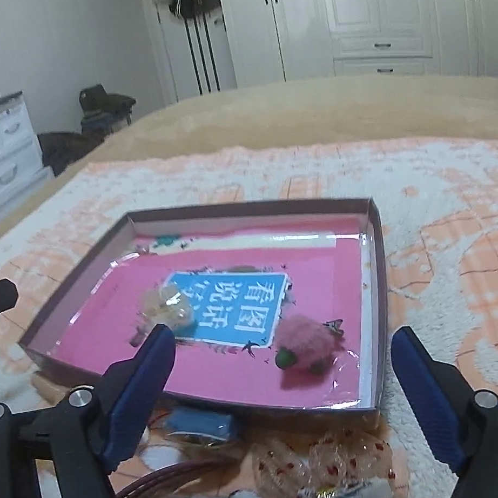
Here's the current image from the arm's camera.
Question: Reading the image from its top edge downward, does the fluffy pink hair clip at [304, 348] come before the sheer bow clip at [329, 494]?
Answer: yes

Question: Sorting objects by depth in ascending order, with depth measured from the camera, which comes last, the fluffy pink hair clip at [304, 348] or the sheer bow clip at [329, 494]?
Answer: the fluffy pink hair clip

